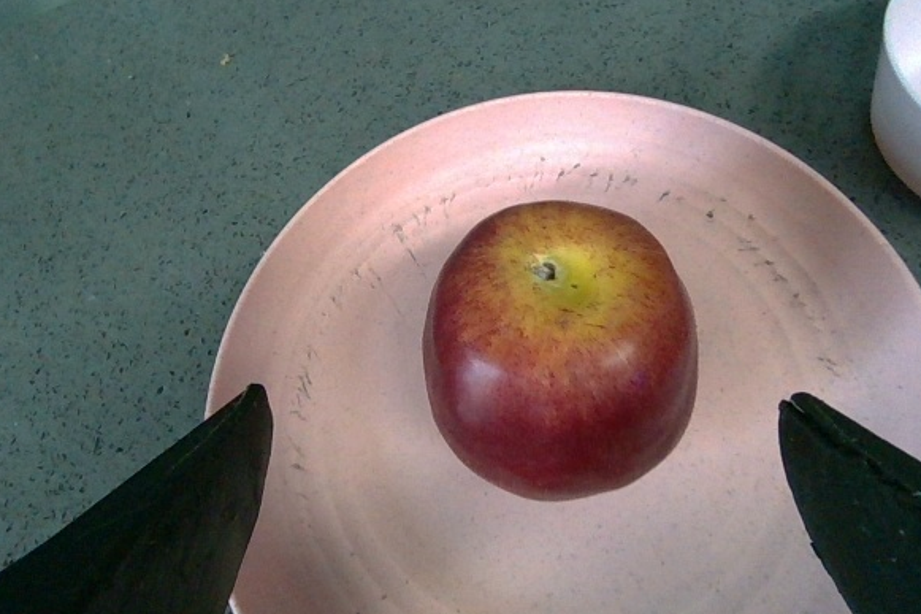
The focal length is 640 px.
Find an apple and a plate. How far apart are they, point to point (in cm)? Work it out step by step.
Apple: at (560, 345), depth ~ 14.4 cm
Plate: at (384, 546), depth ~ 19.9 cm
Offset across the image ~ 8.4 cm
Depth offset = 19.9 - 14.4 = 5.5 cm
Total distance = sqrt(offset across the image**2 + depth offset**2) = sqrt(8.4**2 + 5.5**2) = 10.0 cm
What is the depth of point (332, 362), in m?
0.23
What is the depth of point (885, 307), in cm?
19.0
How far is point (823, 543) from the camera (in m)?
0.09
